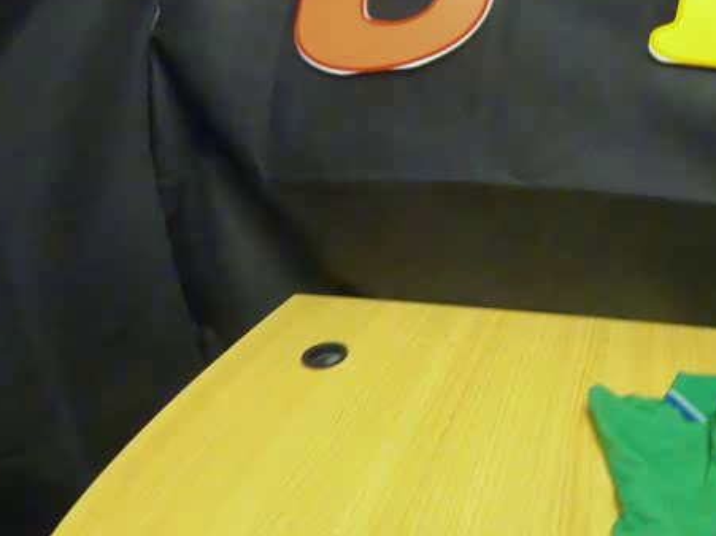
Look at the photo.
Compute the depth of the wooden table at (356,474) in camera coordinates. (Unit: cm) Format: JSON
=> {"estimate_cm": 36.8}
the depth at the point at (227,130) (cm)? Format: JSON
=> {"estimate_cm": 64.5}
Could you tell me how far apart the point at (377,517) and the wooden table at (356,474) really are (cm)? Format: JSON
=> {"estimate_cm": 5.3}
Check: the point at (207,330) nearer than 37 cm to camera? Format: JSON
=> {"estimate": false}
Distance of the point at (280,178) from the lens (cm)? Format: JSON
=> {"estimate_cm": 62.8}
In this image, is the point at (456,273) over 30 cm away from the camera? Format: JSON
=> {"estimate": true}
